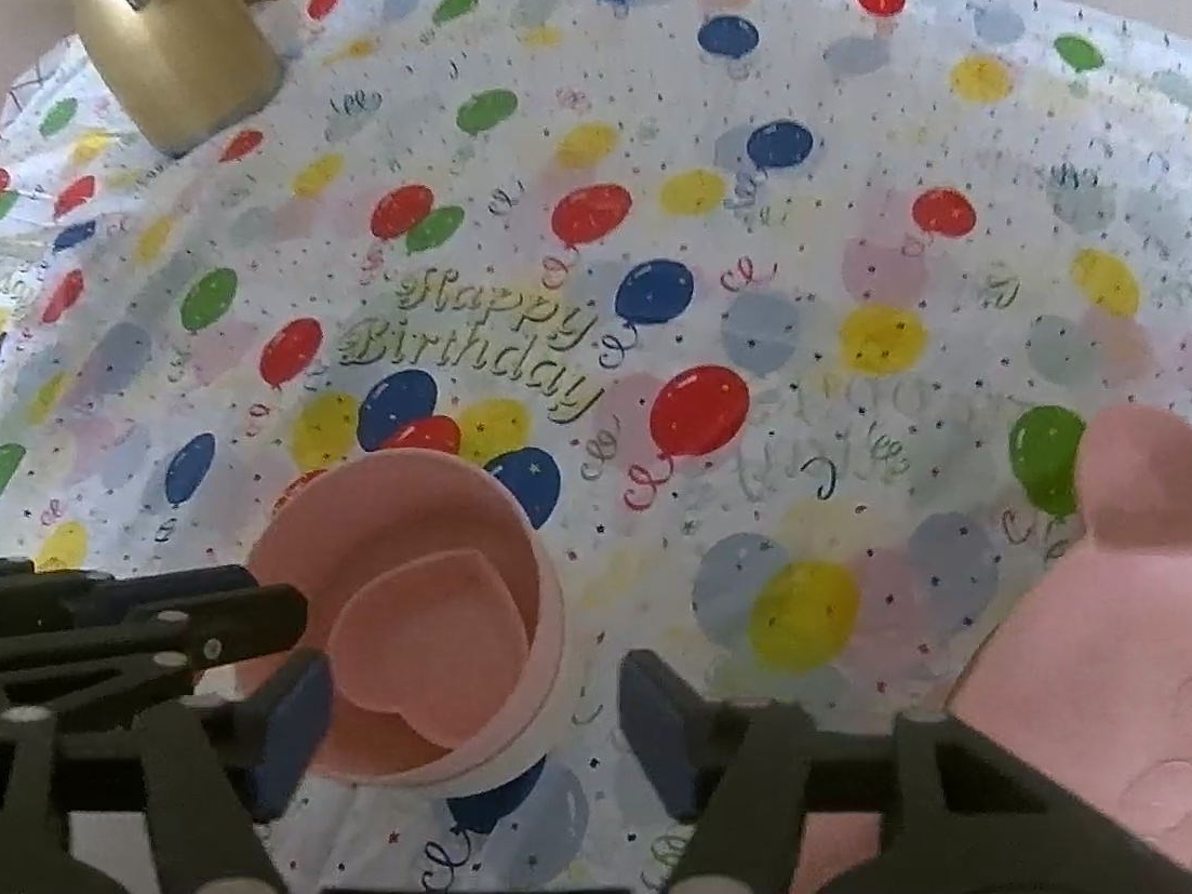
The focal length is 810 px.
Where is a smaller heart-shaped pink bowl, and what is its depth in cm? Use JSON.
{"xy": [431, 621], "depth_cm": 28.2}
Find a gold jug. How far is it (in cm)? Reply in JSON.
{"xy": [161, 37], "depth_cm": 54.1}
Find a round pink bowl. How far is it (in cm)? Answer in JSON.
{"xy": [507, 523], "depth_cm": 26.4}
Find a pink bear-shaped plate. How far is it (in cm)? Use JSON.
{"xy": [1144, 664], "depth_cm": 21.1}
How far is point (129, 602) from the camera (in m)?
0.20
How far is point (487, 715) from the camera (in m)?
0.26
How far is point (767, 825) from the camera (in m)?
0.07
